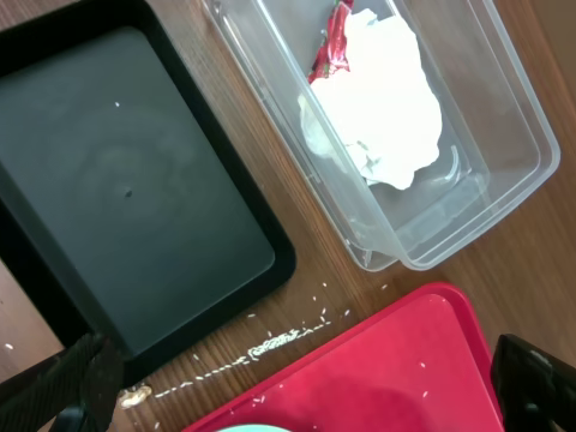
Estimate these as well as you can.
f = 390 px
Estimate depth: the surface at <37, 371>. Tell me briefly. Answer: Relative to the camera, the surface at <37, 371> sits at a depth of 2.9 in.
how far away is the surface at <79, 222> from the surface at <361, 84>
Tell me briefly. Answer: The surface at <361, 84> and the surface at <79, 222> sit about 10.8 in from each other.
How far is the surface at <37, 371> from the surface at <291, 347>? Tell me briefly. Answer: The estimated distance from the surface at <291, 347> to the surface at <37, 371> is 12.6 in.
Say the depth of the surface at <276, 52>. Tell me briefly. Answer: The surface at <276, 52> is at a depth of 11.6 in.
